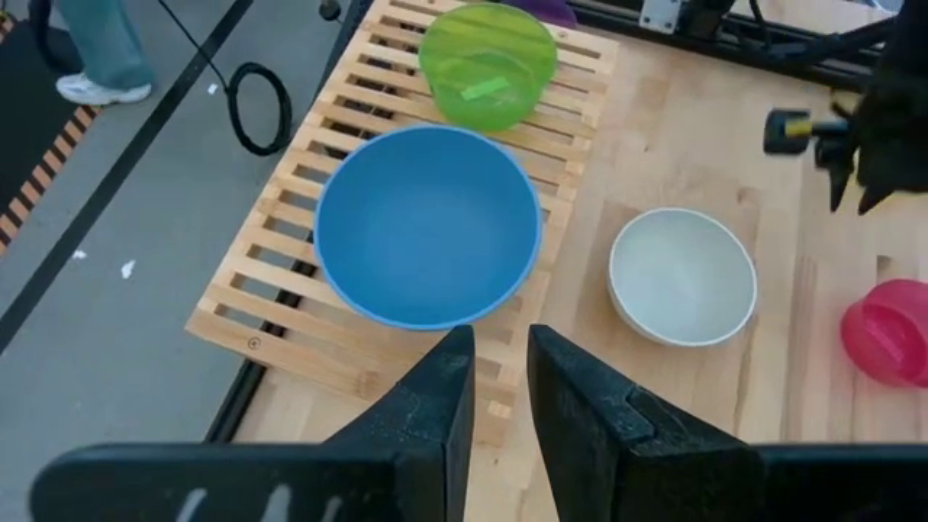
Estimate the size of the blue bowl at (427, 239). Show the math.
Physical span: about 14.7 cm
Opposite edges: (315, 228), (540, 228)
Apparent span = 540 - 315 = 225 px
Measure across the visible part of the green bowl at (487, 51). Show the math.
Physical span: about 12.0 cm
Opposite edges: (432, 92), (549, 34)
Apparent span = sqrt((549 - 432)^2 + (92 - 34)^2) = 131 px
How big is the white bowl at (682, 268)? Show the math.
Physical span: about 14.5 cm
Opposite edges: (609, 277), (756, 277)
Apparent span = 756 - 609 = 147 px
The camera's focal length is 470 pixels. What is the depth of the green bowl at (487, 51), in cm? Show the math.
Distance = focal length * physical span / apparent span = 470 * 12.0 / 131 = 43.1 cm
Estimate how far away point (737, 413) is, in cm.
49.3
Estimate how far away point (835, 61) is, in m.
0.664
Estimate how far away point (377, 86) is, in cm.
45.4
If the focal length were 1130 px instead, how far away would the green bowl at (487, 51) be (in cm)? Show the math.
Distance = focal length * physical span / apparent span = 1130 * 12.0 / 131 = 103.5 cm
